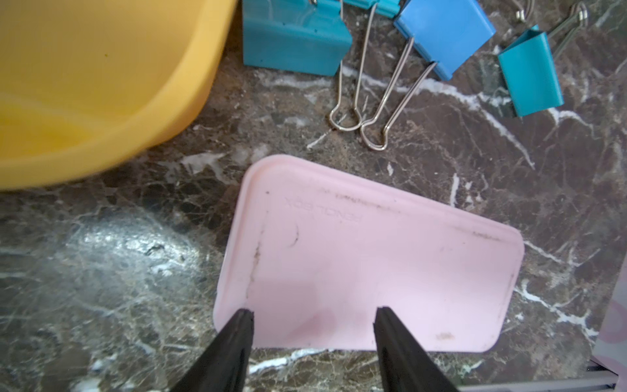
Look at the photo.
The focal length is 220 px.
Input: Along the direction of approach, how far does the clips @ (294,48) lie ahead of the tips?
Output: 6 cm
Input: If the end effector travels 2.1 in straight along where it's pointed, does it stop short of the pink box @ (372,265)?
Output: no
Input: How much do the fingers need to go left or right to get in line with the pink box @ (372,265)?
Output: 3 cm to the right
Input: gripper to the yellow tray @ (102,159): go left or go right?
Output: left
